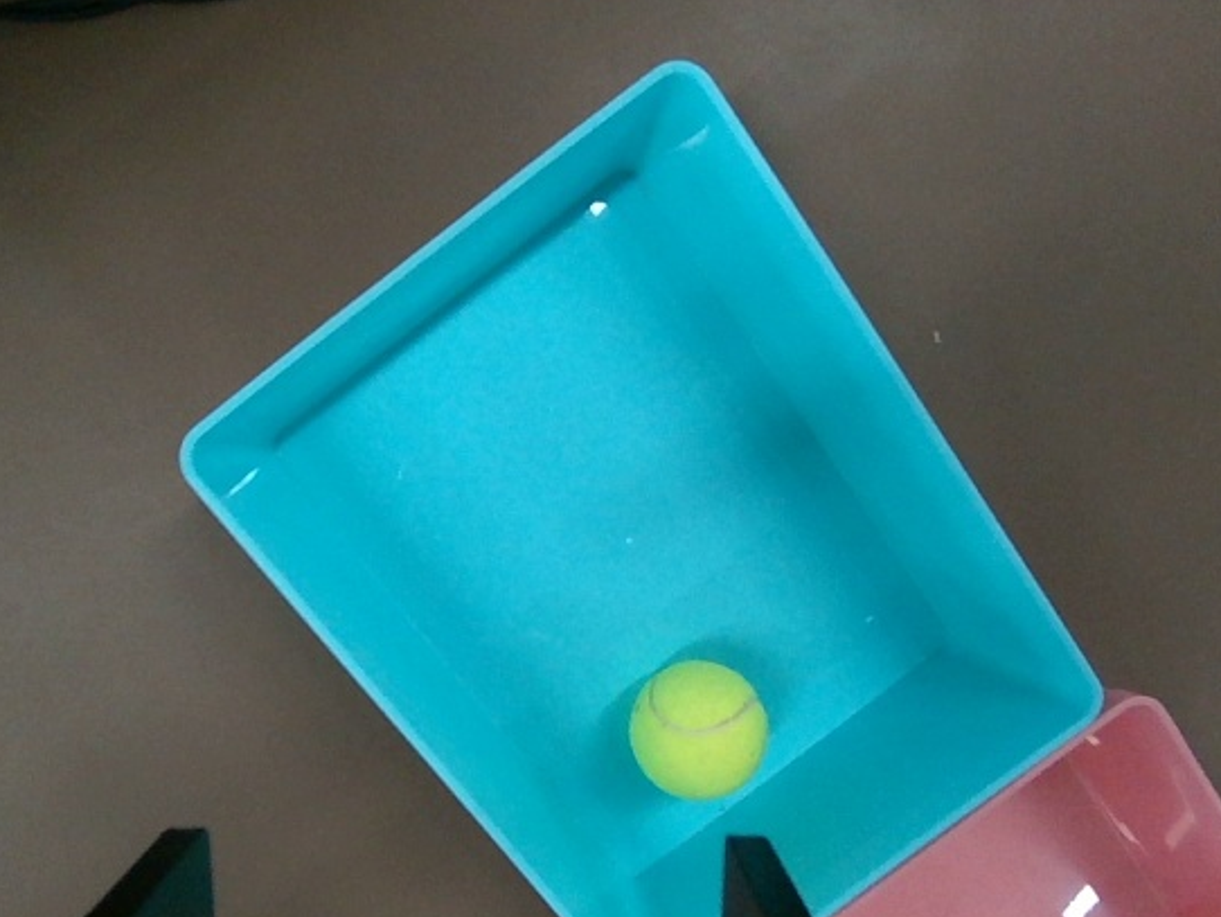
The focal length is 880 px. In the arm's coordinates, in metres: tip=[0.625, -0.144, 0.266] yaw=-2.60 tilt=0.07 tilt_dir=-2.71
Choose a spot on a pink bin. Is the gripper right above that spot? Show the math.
Pink bin: pixel (1001, 897)
Going straight down, the gripper lands at: (467, 591)
Gap right in the picture ≈ 0.295 m
Gap up in the picture ≈ -0.185 m
Picture right, in the arm's axes = (cos(yaw), sin(yaw)) = (cos(-2.60), sin(-2.60)) = (-0.857, -0.516)
Picture up, in the arm's axes = (-sin(yaw), cos(yaw)) = (0.516, -0.857)
Move = gap right * picture right + gap up * picture up = 0.295 * (-0.857, -0.516) + (-0.185) * (0.516, -0.857) = (-0.348, 0.006) m
New position = tip + move = (0.625, -0.144) + (-0.348, 0.006) = (0.277, -0.138) m
Distance to move = sqrt((-0.348)^2 + 0.006^2) = 0.348 m
Lined up (within 0.02 m)? 0.348 >= 0.02, so no
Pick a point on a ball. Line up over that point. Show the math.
Ball: pixel (701, 728)
Going straight down, the gripper lands at: (467, 591)
Gap right in the picture ≈ 0.107 m
Gap up in the picture ≈ -0.059 m
Picture right, in the arm's axes = (cos(yaw), sin(yaw)) = (cos(-2.60), sin(-2.60)) = (-0.857, -0.516)
Picture up, in the arm's axes = (-sin(yaw), cos(yaw)) = (0.516, -0.857)
Move = gap right * picture right + gap up * picture up = 0.107 * (-0.857, -0.516) + (-0.059) * (0.516, -0.857) = (-0.122, -0.005) m
New position = tip + move = (0.625, -0.144) + (-0.122, -0.005) = (0.503, -0.149) m
Distance to move = sqrt((-0.122)^2 + (-0.005)^2) = 0.122 m
Lined up before moving (within 0.02 m)? 0.122 >= 0.02, so no
